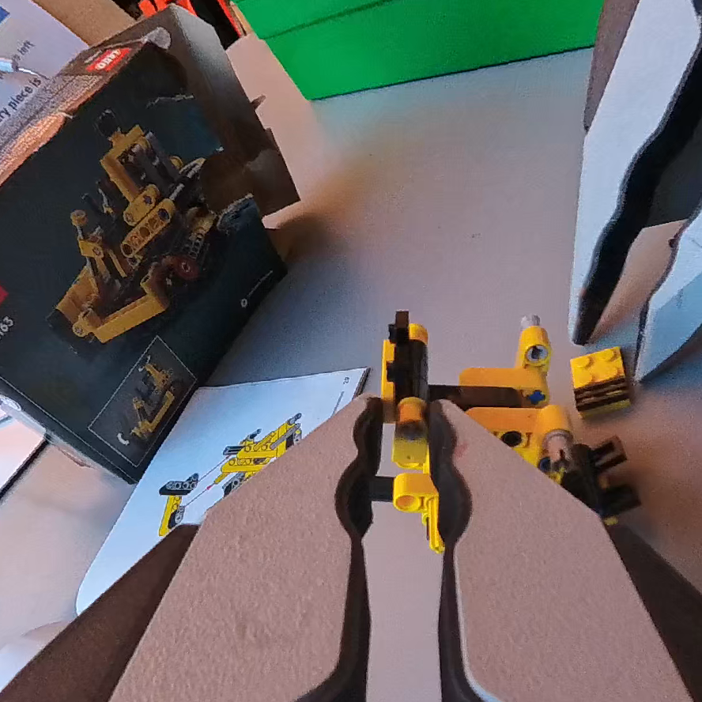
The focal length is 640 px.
19 cm — is the point at (68, 12) closer than that to the camera? Yes or no?
no
how much further is the point at (124, 115) than the point at (673, 270) from the cam
The point at (124, 115) is farther by 10.6 cm.
How far is the point at (688, 62) to the point at (68, 12)?
Roughly 32.9 cm.
Straight-line distance, the point at (73, 396) to the point at (673, 270)?
I'd say 22.8 cm.
Is the point at (327, 175) set back farther from the camera than the point at (78, 445)? Yes or no?
yes
Calculate the distance from the point at (327, 175) to the point at (124, 115).
Close to 16.1 cm.
Which of the point at (73, 396) or the point at (688, 62) is the shorter distance from the camera?
That's the point at (688, 62).
